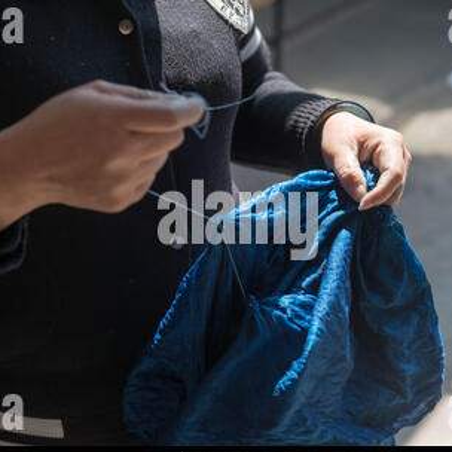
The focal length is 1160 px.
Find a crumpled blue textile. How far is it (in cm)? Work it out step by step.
Pixel: (296, 338)
Edges: (124, 409), (427, 281)
Span in the image = √((427 − 124)² + (409 − 281)²) = 329 px
Real span ≈ 26.0 cm
Depth = focal length × real span / span in the image = 1160 × 26.0 / 329 = 91.7 cm
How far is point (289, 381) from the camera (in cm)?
88.4
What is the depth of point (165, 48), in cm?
91.4
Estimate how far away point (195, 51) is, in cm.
93.5
